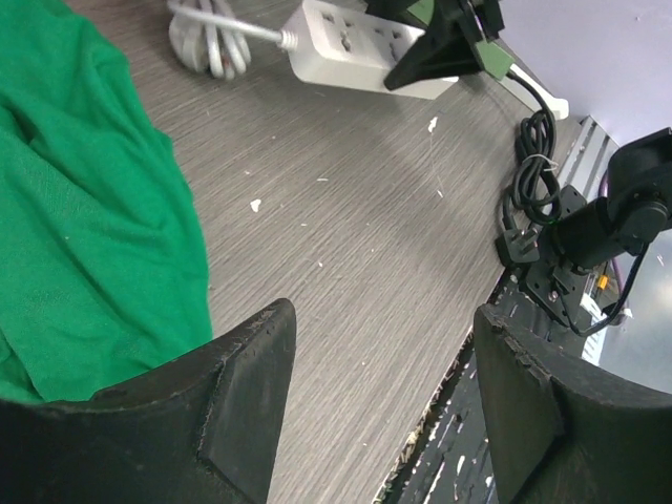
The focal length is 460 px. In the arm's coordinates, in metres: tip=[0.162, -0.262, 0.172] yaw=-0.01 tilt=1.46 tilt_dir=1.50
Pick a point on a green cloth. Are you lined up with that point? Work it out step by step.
Green cloth: at (77, 267)
Where the gripper would land if lowered straight down: (249, 411)
Error right in the picture ≈ -0.105 m
Error up in the picture ≈ 0.050 m
Picture right, in the arm's axes = (cos(yaw), sin(yaw)) = (cos(-0.01), sin(-0.01)) = (1.000, -0.010)
Picture up, in the arm's axes = (-sin(yaw), cos(yaw)) = (0.010, 1.000)
Move = error right × picture right + error up × picture up = -0.105 × (1.000, -0.010) + 0.050 × (0.010, 1.000) = (-0.104, 0.051) m
New position = tip + move = (0.162, -0.262) + (-0.104, 0.051) = (0.058, -0.211) m
Distance to move = √((-0.104)² + 0.051²) = 0.116 m
Lined up (within 0.02 m)? 0.116 ≥ 0.02, so no
